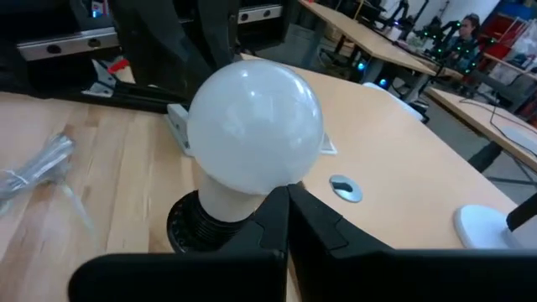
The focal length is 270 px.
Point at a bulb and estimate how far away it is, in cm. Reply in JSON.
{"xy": [256, 130], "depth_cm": 12.5}
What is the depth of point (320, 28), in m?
3.30
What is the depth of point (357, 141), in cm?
75.6
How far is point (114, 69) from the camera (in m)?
0.55
